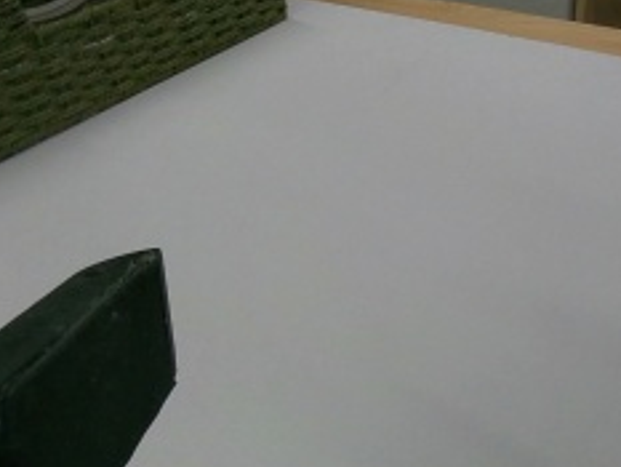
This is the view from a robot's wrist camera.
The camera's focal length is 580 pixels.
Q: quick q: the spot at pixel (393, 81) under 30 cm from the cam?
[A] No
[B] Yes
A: A
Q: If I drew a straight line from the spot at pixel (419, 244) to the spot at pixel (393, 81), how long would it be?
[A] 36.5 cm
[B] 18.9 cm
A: B
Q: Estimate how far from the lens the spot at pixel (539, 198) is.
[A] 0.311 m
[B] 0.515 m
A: A
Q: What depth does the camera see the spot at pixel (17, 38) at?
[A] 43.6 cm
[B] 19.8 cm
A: A
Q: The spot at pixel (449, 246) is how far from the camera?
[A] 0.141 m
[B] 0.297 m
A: B
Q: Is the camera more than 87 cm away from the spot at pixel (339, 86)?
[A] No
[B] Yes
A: A
